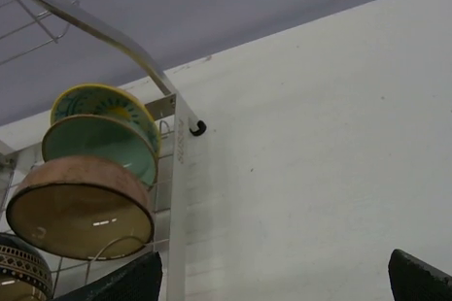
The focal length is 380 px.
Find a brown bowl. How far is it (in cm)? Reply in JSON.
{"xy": [80, 206], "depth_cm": 39.0}
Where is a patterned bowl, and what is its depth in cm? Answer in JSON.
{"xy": [86, 99], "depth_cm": 41.3}
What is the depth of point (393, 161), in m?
0.414
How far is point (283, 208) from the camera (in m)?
0.428
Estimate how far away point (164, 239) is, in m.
0.433
